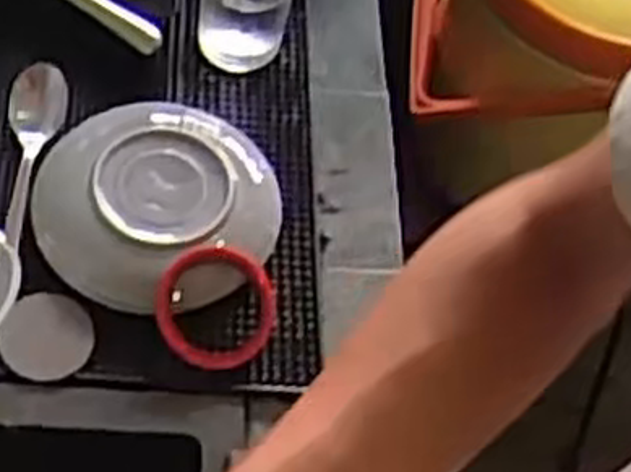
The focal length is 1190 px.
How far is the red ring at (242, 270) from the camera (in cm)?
72.2
